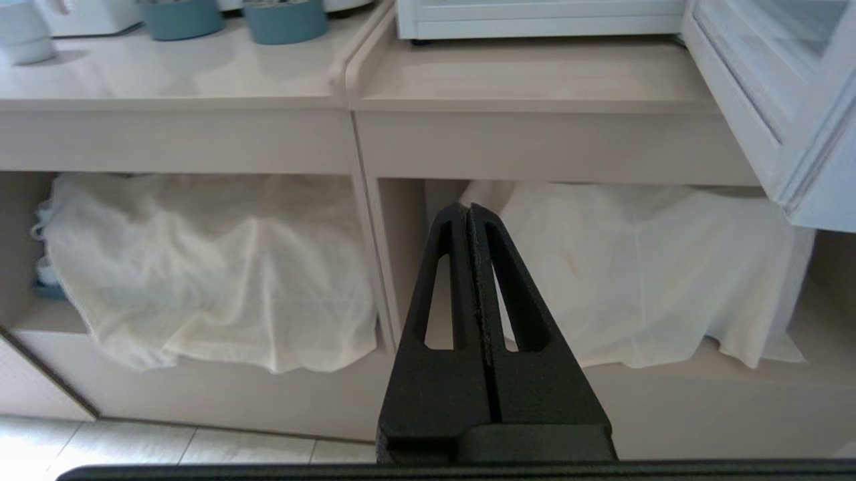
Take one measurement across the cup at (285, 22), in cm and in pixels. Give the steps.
Real size ≈ 11.3 cm
Edges: (247, 22), (326, 22)
Apparent size = 326 - 247 = 79 px
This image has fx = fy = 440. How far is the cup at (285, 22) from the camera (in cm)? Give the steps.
Distance from the camera = focal length · real size / apparent size = 440 · 11.3 / 79 = 62.9 cm
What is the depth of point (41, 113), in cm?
52.9
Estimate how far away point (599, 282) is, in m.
0.72
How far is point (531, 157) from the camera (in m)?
0.49
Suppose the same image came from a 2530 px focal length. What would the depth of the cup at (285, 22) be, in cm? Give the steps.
Distance from the camera = focal length · real size / apparent size = 2530 · 11.3 / 79 = 361.9 cm
